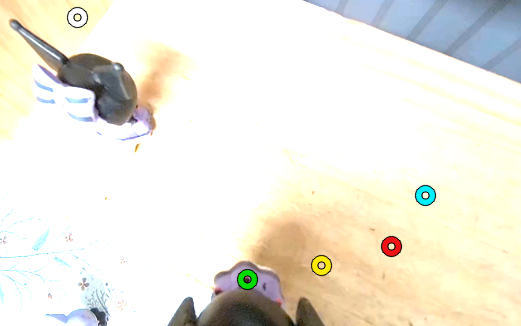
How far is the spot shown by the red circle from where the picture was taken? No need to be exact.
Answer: 141 millimetres
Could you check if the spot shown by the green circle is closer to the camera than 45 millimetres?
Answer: no
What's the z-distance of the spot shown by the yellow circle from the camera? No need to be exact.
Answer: 135 millimetres
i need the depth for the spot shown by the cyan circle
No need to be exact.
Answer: 153 millimetres
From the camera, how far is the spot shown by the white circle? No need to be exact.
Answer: 155 millimetres
